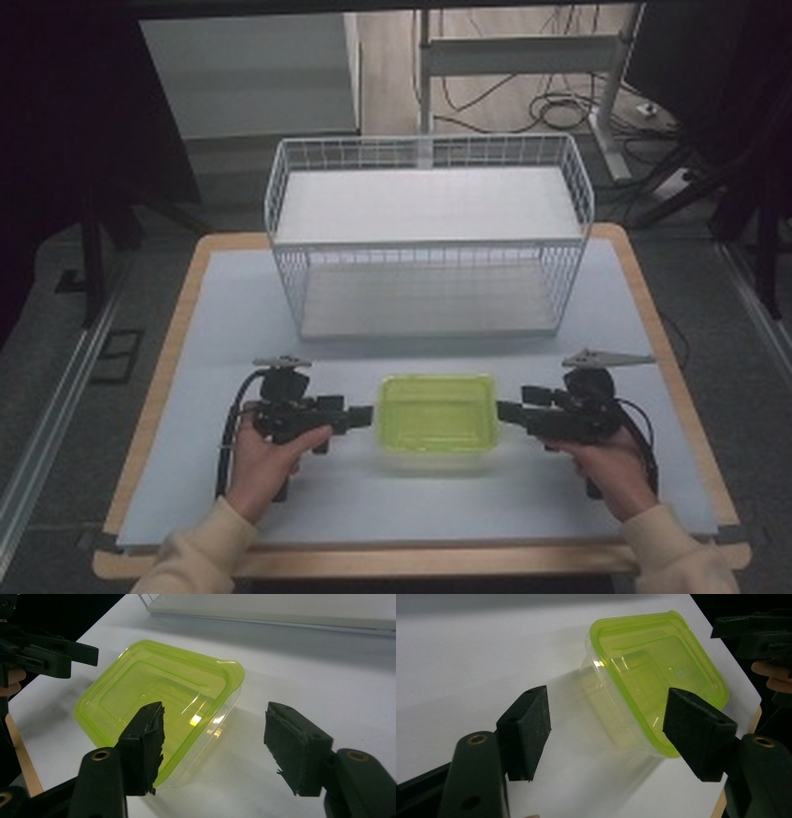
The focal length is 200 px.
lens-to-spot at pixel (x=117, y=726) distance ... 199 mm
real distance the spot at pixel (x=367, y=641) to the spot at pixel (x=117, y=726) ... 237 mm
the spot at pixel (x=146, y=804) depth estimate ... 175 mm
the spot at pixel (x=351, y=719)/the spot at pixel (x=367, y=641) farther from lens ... The spot at pixel (x=367, y=641)
